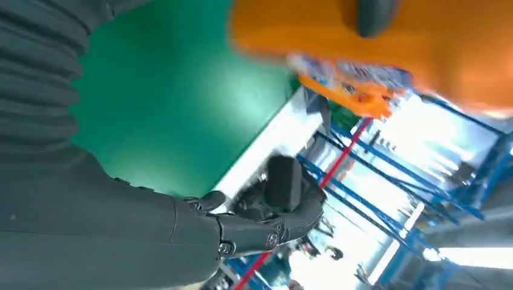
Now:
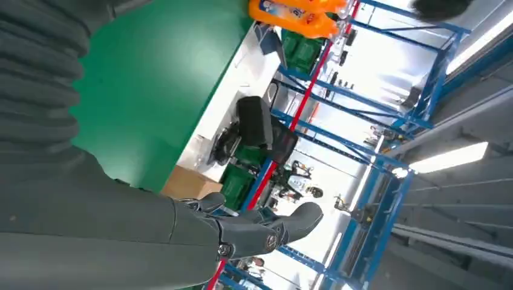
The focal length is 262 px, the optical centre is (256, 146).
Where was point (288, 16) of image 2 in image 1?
[339, 89]
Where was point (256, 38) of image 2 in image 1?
[302, 99]
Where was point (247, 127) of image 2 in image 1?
[273, 186]
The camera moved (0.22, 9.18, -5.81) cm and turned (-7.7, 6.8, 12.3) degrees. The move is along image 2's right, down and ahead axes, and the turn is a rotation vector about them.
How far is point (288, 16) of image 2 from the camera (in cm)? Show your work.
Same point in image 1: (339, 89)
Lens distortion: small
Without the rotation = (339, 89) rotated by (7.7, -6.8, -12.3) degrees = (291, 40)
Disparity in y = 40 - 16 = 24 px
Pixels from centre = 40 - 146 = -106 px
Depth = (focal length · move down - pixels from centre · move ahead) / disparity = (262 · 9.18 - (-106) · (-5.81)) / 24 = (2405.16 - 615.86) / 24 = 1789.3 / 24 = 74.6 cm
